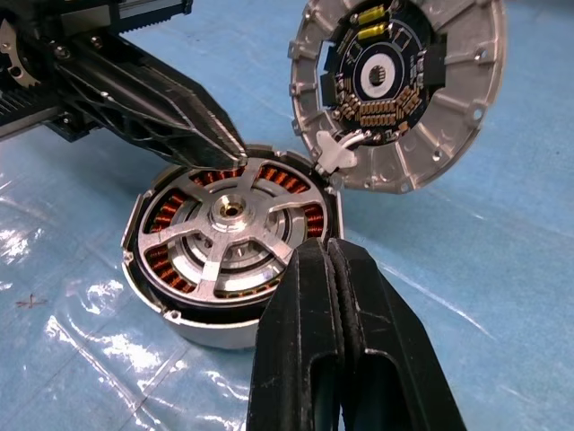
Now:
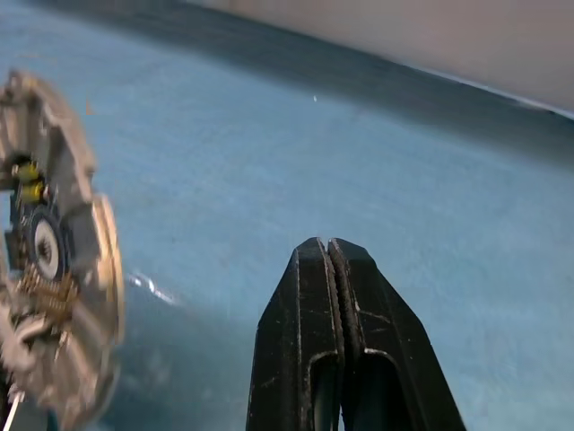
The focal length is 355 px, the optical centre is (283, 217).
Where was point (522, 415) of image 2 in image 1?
out of view
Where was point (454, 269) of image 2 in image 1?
out of view
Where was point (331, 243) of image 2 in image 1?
on the gripper
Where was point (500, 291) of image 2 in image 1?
out of view
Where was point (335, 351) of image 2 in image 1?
on the gripper
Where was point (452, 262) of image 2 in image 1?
out of view
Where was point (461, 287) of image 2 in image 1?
out of view
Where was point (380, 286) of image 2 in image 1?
on the gripper
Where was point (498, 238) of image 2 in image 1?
out of view
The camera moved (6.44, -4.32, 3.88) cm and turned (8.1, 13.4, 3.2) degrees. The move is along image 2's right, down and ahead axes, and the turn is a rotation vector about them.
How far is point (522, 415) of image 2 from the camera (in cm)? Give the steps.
In image 1: out of view, so can't triangulate
Depth: about 16.3 cm
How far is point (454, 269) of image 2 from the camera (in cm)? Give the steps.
In image 1: out of view, so can't triangulate
Depth: about 22.0 cm
